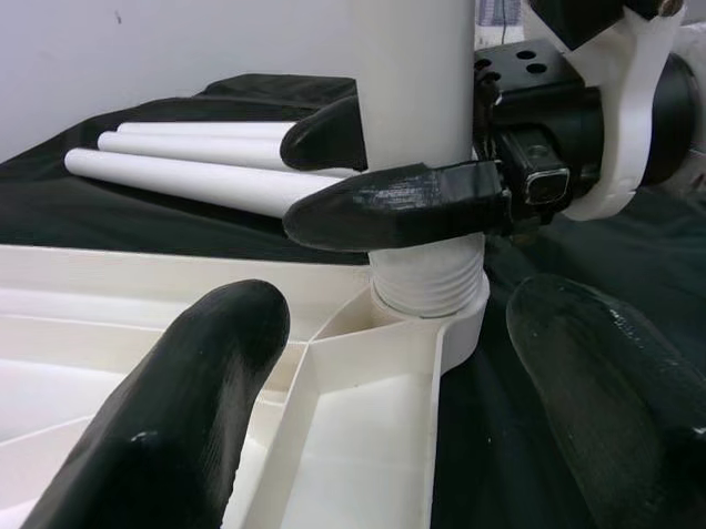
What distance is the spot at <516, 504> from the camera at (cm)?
14 cm

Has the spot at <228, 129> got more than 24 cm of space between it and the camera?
yes

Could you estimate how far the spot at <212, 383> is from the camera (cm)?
7 cm

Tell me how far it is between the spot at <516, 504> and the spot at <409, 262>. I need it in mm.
91 mm

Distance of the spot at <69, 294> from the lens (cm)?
27 cm

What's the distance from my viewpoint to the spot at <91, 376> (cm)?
22 cm

